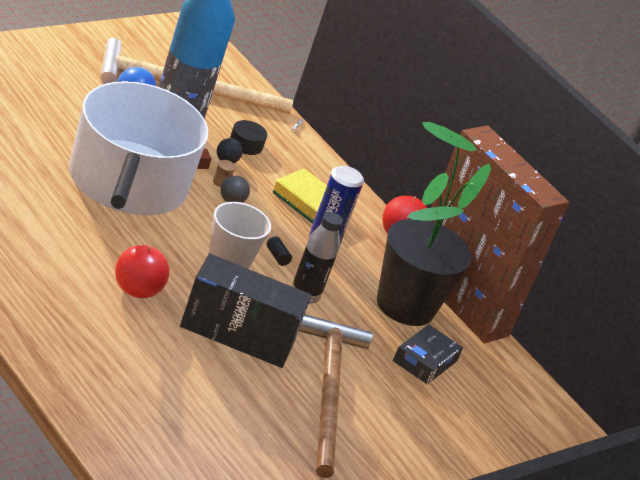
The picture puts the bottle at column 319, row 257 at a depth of 3.04 metres.
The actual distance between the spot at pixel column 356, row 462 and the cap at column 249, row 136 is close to 0.73 metres.
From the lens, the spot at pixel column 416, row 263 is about 3.04 metres away.
